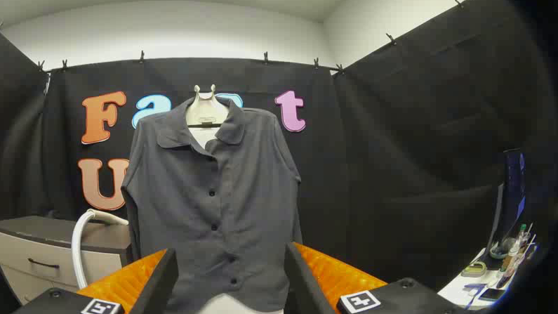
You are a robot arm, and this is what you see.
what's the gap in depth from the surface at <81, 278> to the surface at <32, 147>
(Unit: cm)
41.6cm
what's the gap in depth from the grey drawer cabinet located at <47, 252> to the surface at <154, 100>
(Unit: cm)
83.7cm
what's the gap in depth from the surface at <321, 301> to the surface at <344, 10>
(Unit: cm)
188.9cm
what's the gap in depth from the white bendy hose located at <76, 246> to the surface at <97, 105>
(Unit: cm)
65.4cm
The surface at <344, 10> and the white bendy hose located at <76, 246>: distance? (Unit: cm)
295.4cm
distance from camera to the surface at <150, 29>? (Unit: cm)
146.1cm
